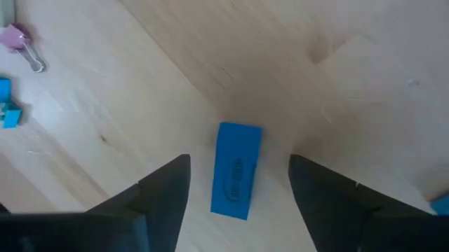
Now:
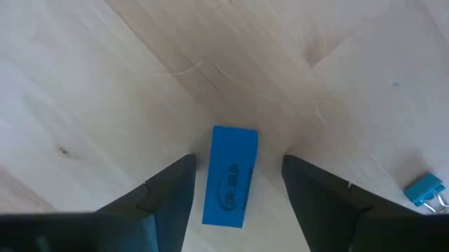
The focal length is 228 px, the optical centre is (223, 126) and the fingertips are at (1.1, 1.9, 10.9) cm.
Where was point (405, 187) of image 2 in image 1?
[432, 200]
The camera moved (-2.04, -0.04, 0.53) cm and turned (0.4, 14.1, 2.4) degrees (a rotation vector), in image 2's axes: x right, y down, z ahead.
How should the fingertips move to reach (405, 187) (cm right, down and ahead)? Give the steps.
In image 1: (432, 200)
Lens distortion: small
With the camera's turn undone = (432, 200) rotated by (-0.4, -14.1, -2.4) degrees = (349, 183)
Parallax in x = 349 − 405 = -56 px
Pixels from centre = 349 − 223 = 126 px
Depth = (focal length × move right − pixels from centre × move ahead) / parallax = (228 × (-2.04) − 126 × 0.53) / (-56) = (-465.12 − 66.78) / (-56) = -531.9 / (-56) = 9.5 cm
Right of the camera = (x − centre x) × depth / focal length = (405 − 223) × 9.5 / 228 = 7.6 cm
Down from the camera = (y − centre y) × depth / focal length = (187 − 126) × 9.5 / 228 = 2.5 cm
Offset = (right, down, depth) − fingertips = (7.6, 2.5, 9.5) − (1.1, 1.9, 10.9) = (6.5, 0.6, -1.4) cm
Between the fingers? no
